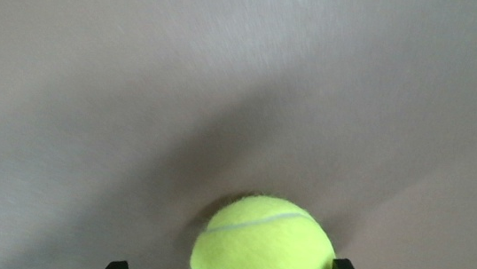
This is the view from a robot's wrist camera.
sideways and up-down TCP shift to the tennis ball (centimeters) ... 1 right / 2 up
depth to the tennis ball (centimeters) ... 13
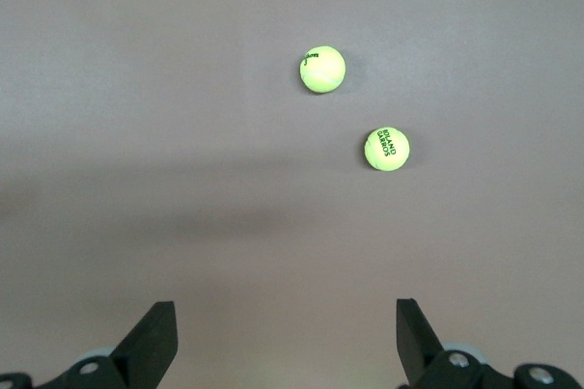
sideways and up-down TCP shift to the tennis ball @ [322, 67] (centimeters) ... 3 right / 16 up
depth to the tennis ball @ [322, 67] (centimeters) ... 54
